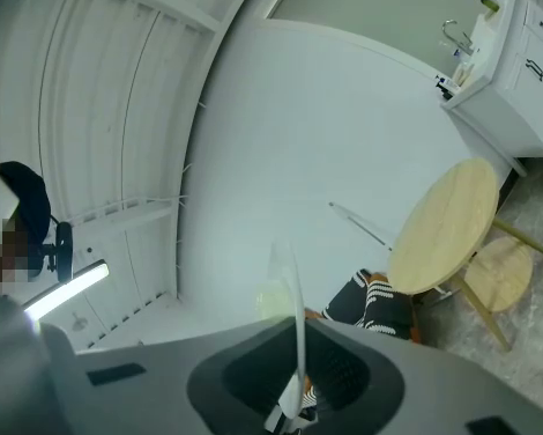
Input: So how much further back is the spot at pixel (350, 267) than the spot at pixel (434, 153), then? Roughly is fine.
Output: 0.49 m
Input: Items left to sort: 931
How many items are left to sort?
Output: 931 items
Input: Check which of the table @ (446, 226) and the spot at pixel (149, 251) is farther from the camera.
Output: the spot at pixel (149, 251)
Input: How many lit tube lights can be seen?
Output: One
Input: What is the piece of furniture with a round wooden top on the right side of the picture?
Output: A table
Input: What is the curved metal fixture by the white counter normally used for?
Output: It is a faucet, used to run water into a sink.
